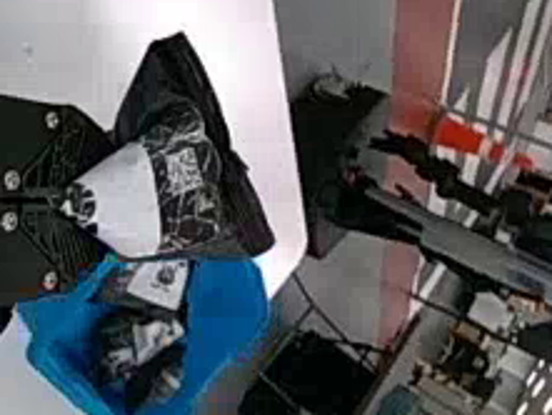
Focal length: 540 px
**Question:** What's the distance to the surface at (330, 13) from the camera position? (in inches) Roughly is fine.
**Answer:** 86in

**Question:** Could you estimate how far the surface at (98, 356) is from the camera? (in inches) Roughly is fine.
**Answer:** 22in

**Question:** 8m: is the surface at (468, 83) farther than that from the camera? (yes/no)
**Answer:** No

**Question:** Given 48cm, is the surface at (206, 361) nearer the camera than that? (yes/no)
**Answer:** No

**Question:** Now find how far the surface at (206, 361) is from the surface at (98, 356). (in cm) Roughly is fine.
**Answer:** 17cm

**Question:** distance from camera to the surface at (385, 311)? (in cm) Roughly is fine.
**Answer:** 541cm

